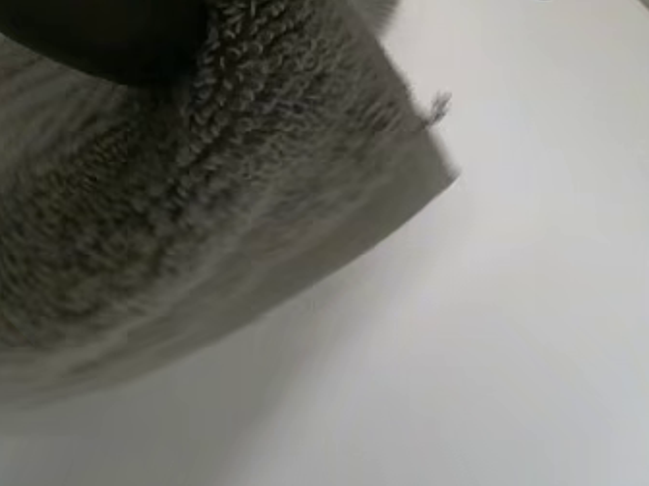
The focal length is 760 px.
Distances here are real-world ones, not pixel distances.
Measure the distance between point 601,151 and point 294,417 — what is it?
0.909 ft

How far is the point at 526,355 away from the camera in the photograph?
39.0 cm

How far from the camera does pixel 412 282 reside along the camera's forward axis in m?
0.374

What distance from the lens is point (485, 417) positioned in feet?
1.195

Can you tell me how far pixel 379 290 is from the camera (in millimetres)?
364

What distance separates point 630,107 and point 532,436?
0.258 m

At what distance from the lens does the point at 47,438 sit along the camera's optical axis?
0.271 m

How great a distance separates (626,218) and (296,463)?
0.266 m

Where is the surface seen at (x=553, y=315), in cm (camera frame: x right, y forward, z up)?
(11.6, 40.9, -3.6)

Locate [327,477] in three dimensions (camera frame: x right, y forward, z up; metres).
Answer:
(0.000, 0.317, -0.093)

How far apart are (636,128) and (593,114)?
39mm

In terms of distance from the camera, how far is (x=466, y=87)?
1.459 feet

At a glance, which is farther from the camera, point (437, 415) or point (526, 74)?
point (526, 74)

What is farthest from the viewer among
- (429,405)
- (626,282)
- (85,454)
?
(626,282)

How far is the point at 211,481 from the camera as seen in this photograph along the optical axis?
0.294 metres

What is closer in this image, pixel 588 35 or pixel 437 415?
pixel 437 415

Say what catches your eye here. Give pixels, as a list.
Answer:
- bunched cloth (118,201)

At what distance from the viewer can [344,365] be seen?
1.117 feet
